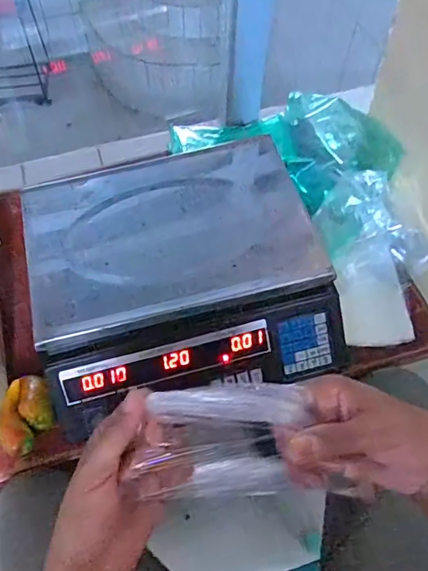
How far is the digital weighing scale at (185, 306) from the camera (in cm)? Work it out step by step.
Endpoints: (32, 334), (327, 254)
Actual size ≈ 37.2 cm
Size in pixels = sqrt((327 - 32)^2 + (334 - 254)^2) = 306 px
Focal length ≈ 480 px
Depth = focal length * actual size / size in pixels = 480 * 37.2 / 306 = 58.4 cm
